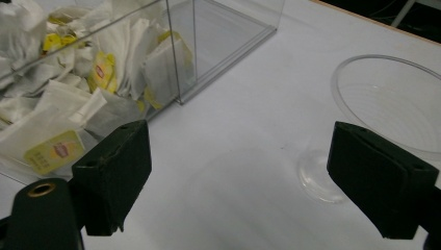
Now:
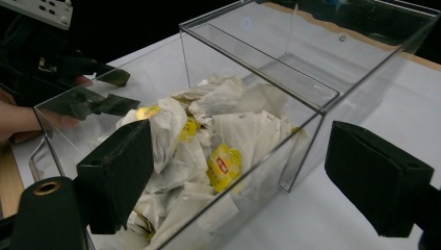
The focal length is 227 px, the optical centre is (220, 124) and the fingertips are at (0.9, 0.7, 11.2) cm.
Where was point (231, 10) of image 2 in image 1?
out of view
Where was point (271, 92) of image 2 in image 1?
out of view
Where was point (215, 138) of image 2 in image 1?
[94, 48]
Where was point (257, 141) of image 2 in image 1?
[130, 41]
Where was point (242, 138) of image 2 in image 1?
[115, 41]
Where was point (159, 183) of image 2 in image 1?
[26, 87]
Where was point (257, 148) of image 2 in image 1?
[130, 48]
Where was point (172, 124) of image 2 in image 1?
[18, 12]
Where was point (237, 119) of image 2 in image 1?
[109, 23]
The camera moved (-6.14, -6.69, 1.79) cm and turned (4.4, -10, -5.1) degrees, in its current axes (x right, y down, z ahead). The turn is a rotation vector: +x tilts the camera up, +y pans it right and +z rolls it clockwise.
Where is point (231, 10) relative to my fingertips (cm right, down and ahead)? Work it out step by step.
Match in image 1: out of view, so can't triangulate
Depth ~ 23.3 cm
Right of the camera = (x - centre x) * depth / focal length = (231 - 220) * 23.3 / 227 = 1.1 cm
Down from the camera = (y - centre y) * depth / focal length = (10 - 124) * 23.3 / 227 = -11.7 cm
From the fingertips = (right, down, depth) - fingertips = (1.1, -11.7, 23.3) - (0.9, 0.7, 11.2) = (0.2, -12.4, 12.1) cm
If I closed now, would that point be between the fingertips? no
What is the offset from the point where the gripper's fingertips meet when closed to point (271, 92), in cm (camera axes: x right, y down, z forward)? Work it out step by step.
Match in image 1: out of view, so can't triangulate
Depth ~ 17.8 cm
Right of the camera = (x - centre x) * depth / focal length = (271 - 220) * 17.8 / 227 = 4.0 cm
Down from the camera = (y - centre y) * depth / focal length = (92 - 124) * 17.8 / 227 = -2.5 cm
From the fingertips = (right, down, depth) - fingertips = (4.0, -2.5, 17.8) - (0.9, 0.7, 11.2) = (3.1, -3.2, 6.6) cm
If I closed now, would that point be between the fingertips? no
